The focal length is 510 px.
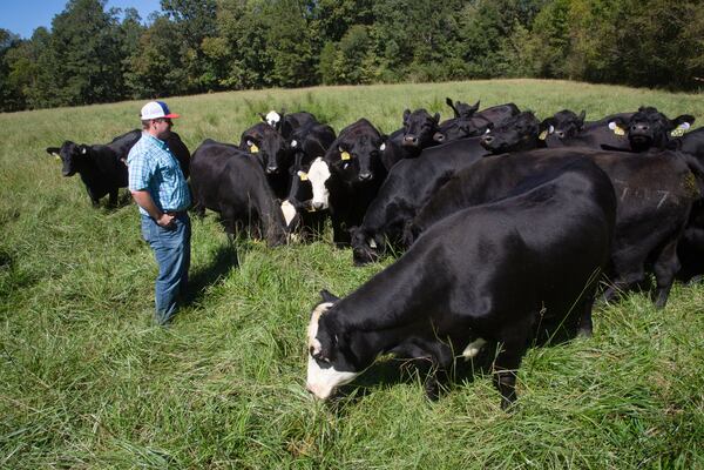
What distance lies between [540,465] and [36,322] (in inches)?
196

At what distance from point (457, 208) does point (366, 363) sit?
2852mm

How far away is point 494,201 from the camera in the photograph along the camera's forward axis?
409 centimetres

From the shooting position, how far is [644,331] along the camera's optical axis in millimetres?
4340

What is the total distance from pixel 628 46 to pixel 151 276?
41063 mm

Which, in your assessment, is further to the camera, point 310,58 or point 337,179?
point 310,58

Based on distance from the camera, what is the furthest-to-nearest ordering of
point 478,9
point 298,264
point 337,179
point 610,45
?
point 478,9, point 610,45, point 337,179, point 298,264

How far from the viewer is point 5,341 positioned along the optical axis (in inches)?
195

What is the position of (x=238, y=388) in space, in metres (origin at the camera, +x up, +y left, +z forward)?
(-1.19, 0.88, 3.98)

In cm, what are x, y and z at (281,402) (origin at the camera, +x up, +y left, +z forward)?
(-123, 52, 379)

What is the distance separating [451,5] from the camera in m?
65.0

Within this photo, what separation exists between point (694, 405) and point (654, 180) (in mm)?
2327

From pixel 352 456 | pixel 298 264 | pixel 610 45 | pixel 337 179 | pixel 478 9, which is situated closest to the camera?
pixel 352 456

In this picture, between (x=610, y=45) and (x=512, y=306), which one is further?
(x=610, y=45)

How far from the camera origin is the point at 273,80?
219 feet

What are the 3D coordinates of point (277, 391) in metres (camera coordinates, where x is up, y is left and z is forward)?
(-1.20, 0.57, 3.93)

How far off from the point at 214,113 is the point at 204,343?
746 inches

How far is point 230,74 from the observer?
6869 cm

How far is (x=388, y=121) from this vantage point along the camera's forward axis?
15.1m

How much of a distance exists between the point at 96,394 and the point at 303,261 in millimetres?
2830

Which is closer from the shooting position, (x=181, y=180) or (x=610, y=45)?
(x=181, y=180)

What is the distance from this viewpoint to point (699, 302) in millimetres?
4762

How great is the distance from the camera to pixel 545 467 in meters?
3.08
